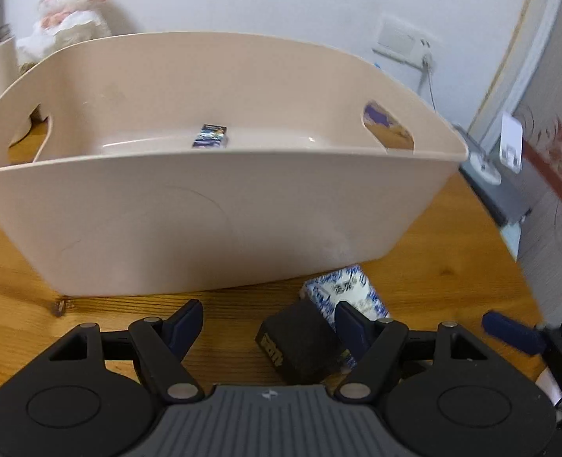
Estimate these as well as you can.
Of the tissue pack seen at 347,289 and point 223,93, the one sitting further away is point 223,93.
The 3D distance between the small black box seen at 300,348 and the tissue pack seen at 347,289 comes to 5.8cm.
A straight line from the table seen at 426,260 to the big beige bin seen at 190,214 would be 22.8cm long.
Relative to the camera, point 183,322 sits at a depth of 11.2cm.
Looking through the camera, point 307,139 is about 32.8cm away.
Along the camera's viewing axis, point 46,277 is 12.8cm out.
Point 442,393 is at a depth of 5.3cm.
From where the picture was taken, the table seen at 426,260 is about 25.6cm away.
